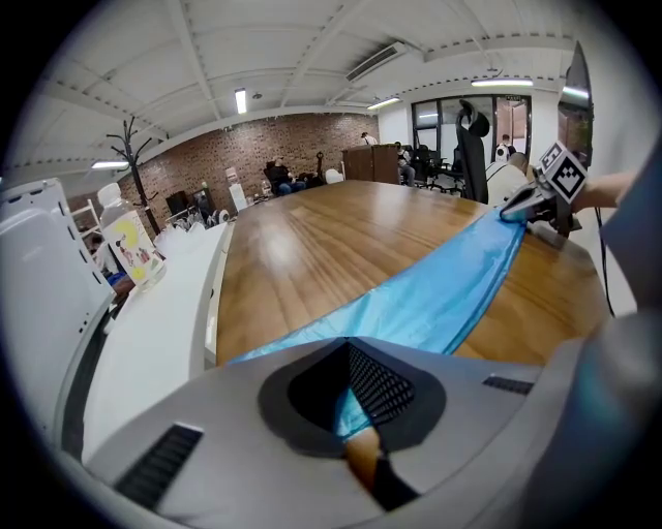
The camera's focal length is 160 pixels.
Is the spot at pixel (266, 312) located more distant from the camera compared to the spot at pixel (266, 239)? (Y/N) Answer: N
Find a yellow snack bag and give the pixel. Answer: The camera can't see the yellow snack bag from here.
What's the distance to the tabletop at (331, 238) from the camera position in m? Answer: 0.255 m
